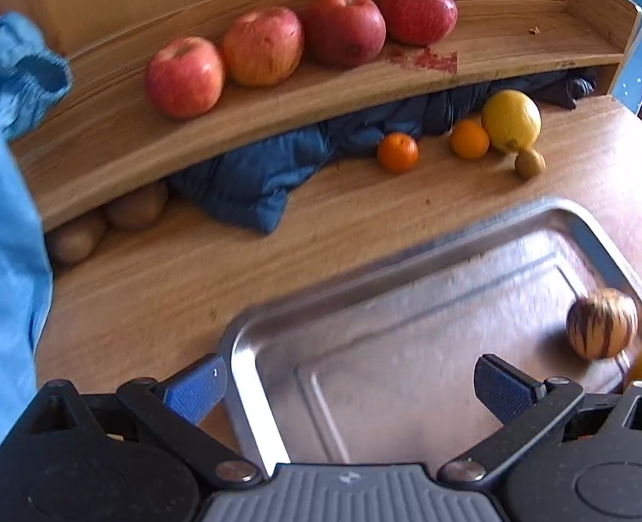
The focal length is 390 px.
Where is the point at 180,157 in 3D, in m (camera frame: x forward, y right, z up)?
(0.260, -0.101, 0.074)

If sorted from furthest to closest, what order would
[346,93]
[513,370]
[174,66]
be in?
[346,93]
[174,66]
[513,370]

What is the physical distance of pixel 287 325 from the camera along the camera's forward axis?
0.249 metres

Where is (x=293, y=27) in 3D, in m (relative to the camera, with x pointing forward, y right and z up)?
(0.253, -0.023, 0.173)

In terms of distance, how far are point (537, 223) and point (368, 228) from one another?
0.137 metres

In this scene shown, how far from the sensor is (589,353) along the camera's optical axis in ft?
0.655

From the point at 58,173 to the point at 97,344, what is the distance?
14.3 cm

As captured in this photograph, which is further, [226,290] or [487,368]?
[226,290]

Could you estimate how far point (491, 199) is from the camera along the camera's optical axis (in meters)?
0.298

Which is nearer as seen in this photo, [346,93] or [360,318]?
[360,318]

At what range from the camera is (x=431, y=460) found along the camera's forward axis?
202 mm

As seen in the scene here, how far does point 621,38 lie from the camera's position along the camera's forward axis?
1.007 feet

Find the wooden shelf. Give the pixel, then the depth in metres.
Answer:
(503, 57), 0.303 metres

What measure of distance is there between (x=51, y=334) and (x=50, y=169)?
13.8cm

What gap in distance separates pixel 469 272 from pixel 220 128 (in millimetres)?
209

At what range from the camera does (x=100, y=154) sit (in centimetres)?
26.9

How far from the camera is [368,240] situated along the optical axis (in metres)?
0.287

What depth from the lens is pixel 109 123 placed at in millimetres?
287
